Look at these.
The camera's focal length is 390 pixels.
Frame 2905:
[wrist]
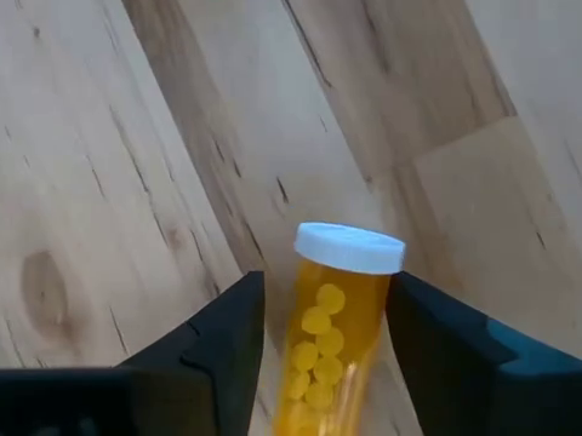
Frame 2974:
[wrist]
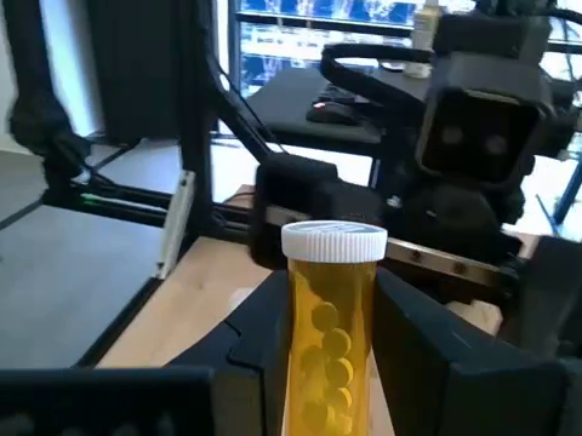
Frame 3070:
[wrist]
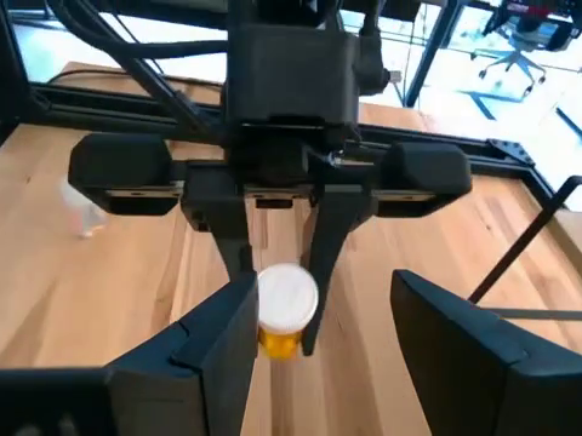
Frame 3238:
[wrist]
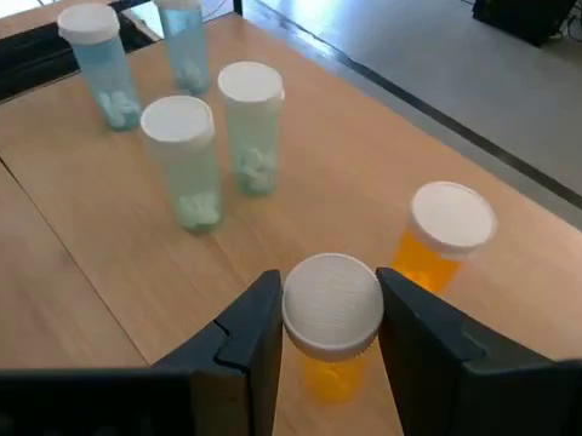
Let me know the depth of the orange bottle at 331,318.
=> 0.091 m
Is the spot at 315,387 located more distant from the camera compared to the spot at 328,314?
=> Yep
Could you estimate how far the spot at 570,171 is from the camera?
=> 1.622 m
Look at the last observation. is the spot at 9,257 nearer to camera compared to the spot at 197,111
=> Nope
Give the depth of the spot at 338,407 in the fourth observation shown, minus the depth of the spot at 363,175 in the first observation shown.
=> 0.037 m
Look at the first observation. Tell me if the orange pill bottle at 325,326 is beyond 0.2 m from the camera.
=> Nope
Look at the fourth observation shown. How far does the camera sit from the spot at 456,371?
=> 0.060 m
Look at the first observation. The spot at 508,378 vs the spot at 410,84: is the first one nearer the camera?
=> Yep
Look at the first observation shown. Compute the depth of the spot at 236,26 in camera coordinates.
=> 0.113 m
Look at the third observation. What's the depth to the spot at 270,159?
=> 0.177 m
